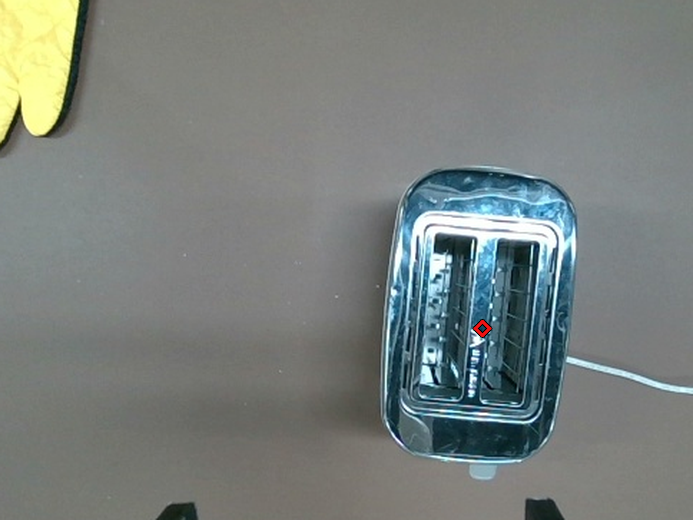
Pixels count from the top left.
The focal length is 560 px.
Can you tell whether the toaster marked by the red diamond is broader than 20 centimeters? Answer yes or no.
no
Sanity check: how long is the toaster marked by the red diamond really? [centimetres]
25.0 centimeters
